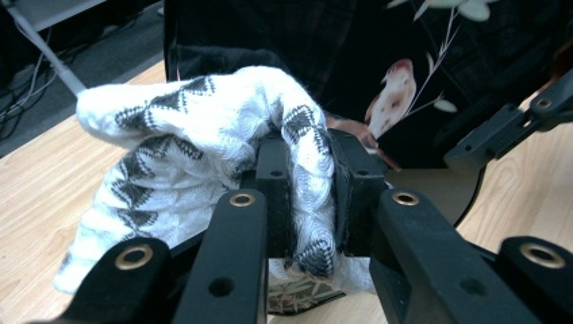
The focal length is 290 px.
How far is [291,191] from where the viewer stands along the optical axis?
0.087m

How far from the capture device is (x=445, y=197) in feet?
0.605

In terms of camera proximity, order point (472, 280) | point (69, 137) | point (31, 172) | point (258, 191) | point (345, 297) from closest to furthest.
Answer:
point (472, 280) → point (258, 191) → point (345, 297) → point (31, 172) → point (69, 137)

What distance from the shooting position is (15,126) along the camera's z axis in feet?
4.747

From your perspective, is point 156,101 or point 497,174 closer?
point 156,101

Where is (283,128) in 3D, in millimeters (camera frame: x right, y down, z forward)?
(-1, -11, 97)

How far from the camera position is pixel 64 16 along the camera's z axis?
1564 mm

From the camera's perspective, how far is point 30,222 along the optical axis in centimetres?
30.8

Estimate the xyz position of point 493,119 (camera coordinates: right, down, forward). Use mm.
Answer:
(102, -21, 143)

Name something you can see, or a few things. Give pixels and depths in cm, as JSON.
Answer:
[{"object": "white patterned cloth", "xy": [204, 142], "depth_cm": 8.7}, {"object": "black floral bag", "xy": [420, 61], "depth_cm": 11.4}]

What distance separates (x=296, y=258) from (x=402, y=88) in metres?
0.080

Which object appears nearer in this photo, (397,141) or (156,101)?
(156,101)

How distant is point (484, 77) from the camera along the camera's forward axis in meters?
0.129

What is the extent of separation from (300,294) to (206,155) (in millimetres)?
149

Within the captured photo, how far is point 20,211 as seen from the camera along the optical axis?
0.317 meters

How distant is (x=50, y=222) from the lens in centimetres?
30.6

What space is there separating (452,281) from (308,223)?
41 mm

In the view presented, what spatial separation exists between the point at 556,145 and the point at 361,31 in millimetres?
321
